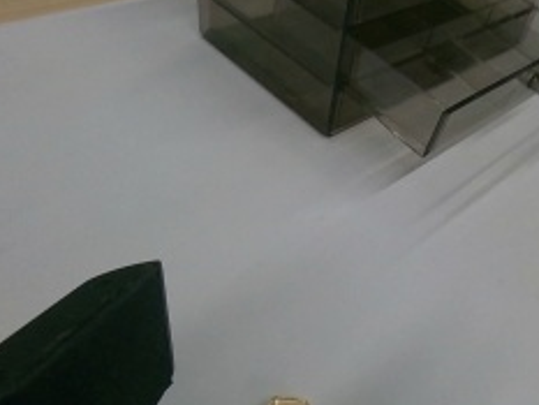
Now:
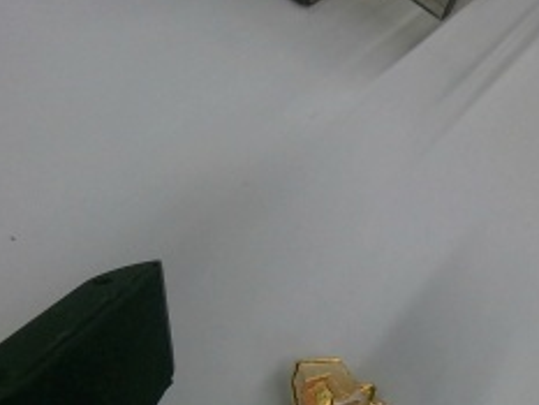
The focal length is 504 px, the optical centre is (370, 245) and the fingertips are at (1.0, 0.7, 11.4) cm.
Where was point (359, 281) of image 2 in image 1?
[334, 344]
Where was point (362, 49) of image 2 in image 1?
[365, 172]
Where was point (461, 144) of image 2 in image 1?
[436, 249]
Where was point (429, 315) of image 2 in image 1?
[398, 373]
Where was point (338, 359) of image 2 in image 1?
[305, 400]
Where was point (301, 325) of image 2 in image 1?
[282, 372]
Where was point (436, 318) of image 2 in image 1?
[405, 375]
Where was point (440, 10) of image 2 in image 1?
[422, 150]
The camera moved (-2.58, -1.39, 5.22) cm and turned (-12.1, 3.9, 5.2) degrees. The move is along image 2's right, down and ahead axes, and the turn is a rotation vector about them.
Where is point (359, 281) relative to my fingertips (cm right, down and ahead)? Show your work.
Same point in image 1: (334, 344)
Lens distortion: small
Without the rotation = (334, 344) rotated by (12.1, -3.9, -5.2) degrees = (304, 241)
Shift in x = 304 - 359 = -55 px
Pixels from centre = 304 - 370 = -66 px
Depth = (focal length · move right - pixels from centre · move ahead) / shift = (504 · (-2.58) - (-66) · 5.22) / (-55) = (-1300.32 - (-344.52)) / (-55) = -955.8 / (-55) = 17.4 cm
Right of the camera = (x - centre x) · depth / focal length = (359 - 370) · 17.4 / 504 = -0.4 cm
Down from the camera = (y - centre y) · depth / focal length = (281 - 245) · 17.4 / 504 = 1.2 cm
From the fingertips = (right, down, depth) - fingertips = (-0.4, 1.2, 17.4) - (1.0, 0.7, 11.4) = (-1.4, 0.5, 6.0) cm
Would closing now pinch that exact spot? no
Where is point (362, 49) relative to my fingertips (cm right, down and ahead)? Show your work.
Same point in image 1: (365, 172)
Lens distortion: small
Without the rotation = (365, 172) rotated by (12.1, -3.9, -5.2) degrees = (317, 60)
Shift in x = 317 - 362 = -45 px
Pixels from centre = 317 - 370 = -53 px
Depth = (focal length · move right - pixels from centre · move ahead) / shift = (504 · (-2.58) - (-53) · 5.22) / (-45) = (-1300.32 - (-276.66)) / (-45) = -1023.66 / (-45) = 22.7 cm
Right of the camera = (x - centre x) · depth / focal length = (362 - 370) · 22.7 / 504 = -0.4 cm
Down from the camera = (y - centre y) · depth / focal length = (49 - 245) · 22.7 / 504 = -8.8 cm
From the fingertips = (right, down, depth) - fingertips = (-0.4, -8.8, 22.7) - (1.0, 0.7, 11.4) = (-1.4, -9.5, 11.3) cm
Would closing now pinch that exact spot? no
